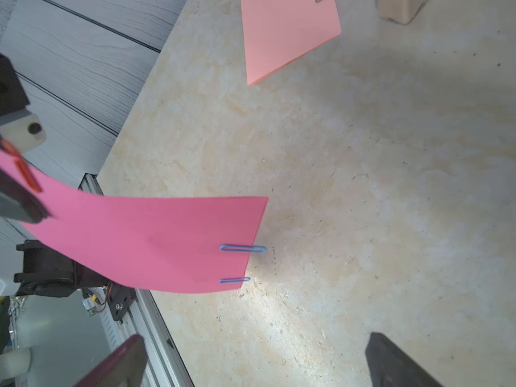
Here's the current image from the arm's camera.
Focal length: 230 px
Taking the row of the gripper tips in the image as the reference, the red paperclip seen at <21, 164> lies above it.
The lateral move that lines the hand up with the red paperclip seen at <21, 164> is 8.3 cm left.
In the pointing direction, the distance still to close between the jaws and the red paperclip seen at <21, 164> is 1.4 cm.
